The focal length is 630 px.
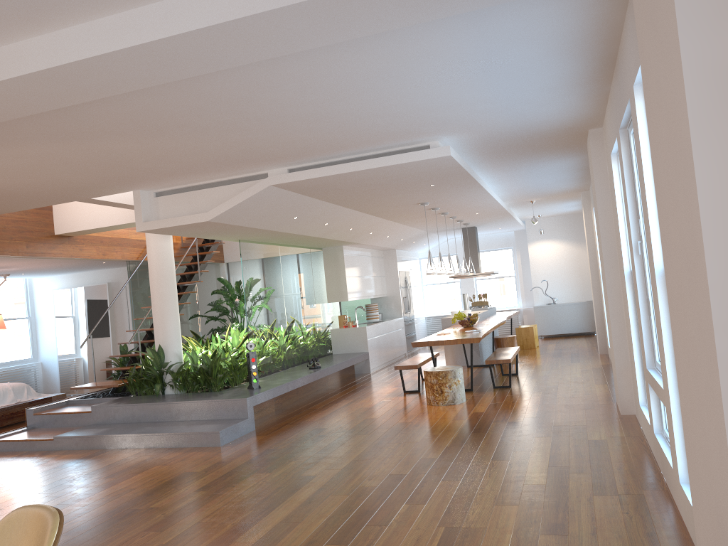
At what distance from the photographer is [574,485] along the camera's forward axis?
4.05 metres

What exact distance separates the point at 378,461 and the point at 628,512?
210 centimetres

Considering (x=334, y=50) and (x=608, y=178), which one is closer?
(x=334, y=50)

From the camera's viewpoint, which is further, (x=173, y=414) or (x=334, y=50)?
(x=173, y=414)

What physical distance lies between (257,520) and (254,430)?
297cm

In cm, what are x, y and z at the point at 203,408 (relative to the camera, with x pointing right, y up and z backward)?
(-178, -151, -702)

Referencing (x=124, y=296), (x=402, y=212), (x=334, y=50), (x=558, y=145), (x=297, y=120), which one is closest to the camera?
(x=334, y=50)

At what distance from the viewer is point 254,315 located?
8.62m

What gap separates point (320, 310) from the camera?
1088 centimetres

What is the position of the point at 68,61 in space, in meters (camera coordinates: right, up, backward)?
(-1.44, 1.03, -3.07)

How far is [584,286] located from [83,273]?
10580 mm

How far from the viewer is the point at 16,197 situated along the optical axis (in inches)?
255

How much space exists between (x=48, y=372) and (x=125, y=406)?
629 cm

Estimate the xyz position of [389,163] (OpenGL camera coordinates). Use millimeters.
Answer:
(233, 1016, -5830)

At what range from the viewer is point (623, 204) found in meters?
5.32

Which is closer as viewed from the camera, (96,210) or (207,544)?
(207,544)

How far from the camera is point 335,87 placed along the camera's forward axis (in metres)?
4.07

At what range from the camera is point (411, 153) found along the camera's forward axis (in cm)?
576

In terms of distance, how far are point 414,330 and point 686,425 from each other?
12.2m

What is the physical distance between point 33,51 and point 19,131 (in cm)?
139

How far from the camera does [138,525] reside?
13.6 ft

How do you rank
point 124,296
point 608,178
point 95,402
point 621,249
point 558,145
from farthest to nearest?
point 124,296
point 95,402
point 558,145
point 608,178
point 621,249

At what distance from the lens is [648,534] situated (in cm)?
321
